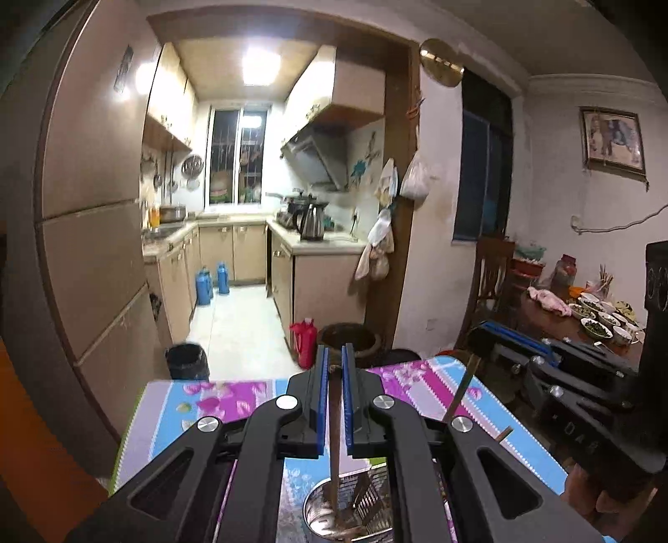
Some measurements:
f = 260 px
The surface at x=432, y=117 is at a depth of 117.0 cm.
The depth of the surface at x=332, y=222 is 224.4 cm.
The surface at x=122, y=281 lies at roughly 67.3 cm from the camera.
